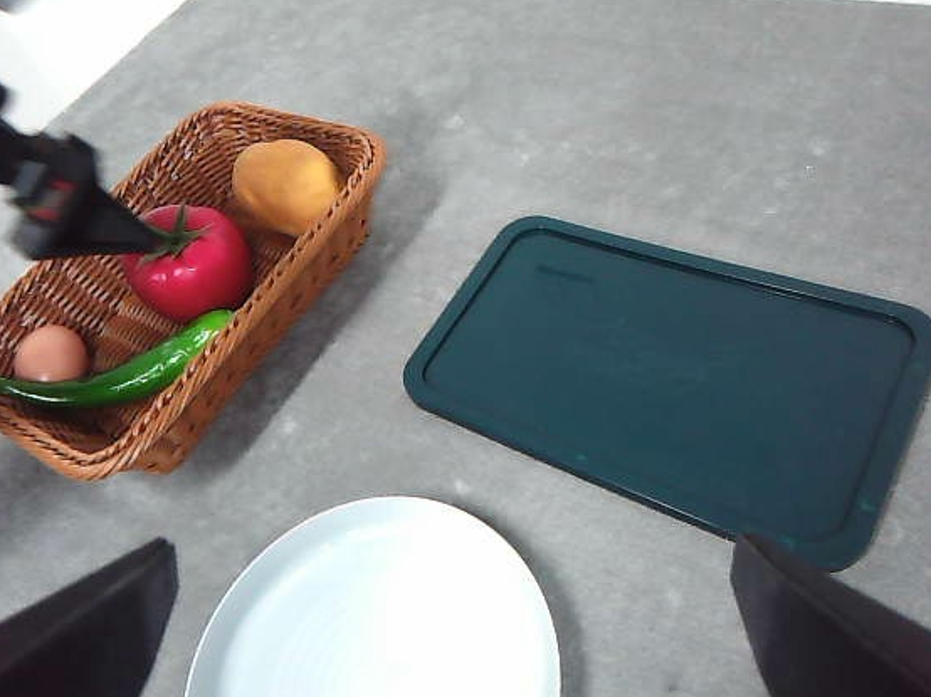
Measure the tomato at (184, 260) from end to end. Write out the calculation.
Actual size ≈ 7.8 cm
Edges: (127, 276), (246, 243)
Size in pixels = √((246 - 127)² + (276 - 243)²) = 123 px
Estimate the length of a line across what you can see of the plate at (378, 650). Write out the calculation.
Actual size ≈ 18.0 cm
Edges: (200, 640), (555, 640)
Size in pixels = 555 - 200 = 355 px
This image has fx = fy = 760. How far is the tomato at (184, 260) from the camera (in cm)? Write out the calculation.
Depth = focal length · actual size / size in pixels = 760 · 7.8 / 123 = 48.2 cm
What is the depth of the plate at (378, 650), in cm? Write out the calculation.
Depth = focal length · actual size / size in pixels = 760 · 18.0 / 355 = 38.5 cm
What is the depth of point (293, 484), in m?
0.451
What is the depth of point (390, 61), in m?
0.679
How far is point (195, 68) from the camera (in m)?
0.759
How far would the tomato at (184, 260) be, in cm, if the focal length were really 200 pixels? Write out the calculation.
Depth = focal length · actual size / size in pixels = 200 · 7.8 / 123 = 12.7 cm
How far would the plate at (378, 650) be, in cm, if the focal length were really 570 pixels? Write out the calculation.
Depth = focal length · actual size / size in pixels = 570 · 18.0 / 355 = 28.9 cm
